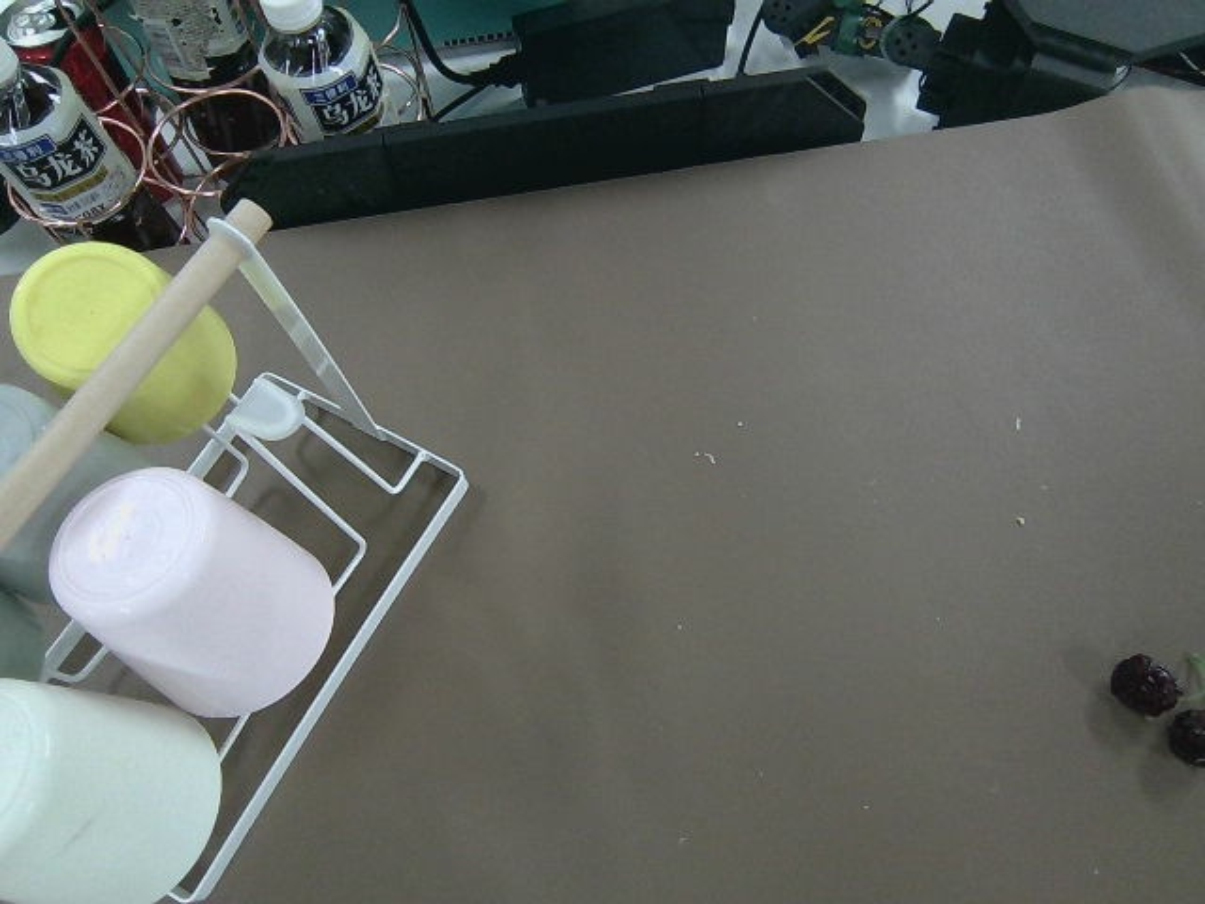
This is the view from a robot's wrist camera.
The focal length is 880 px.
The longest side of the cup at (x=202, y=597) is approximately four inches.
The distance between the lens and the cup at (x=202, y=597) is eleven inches.
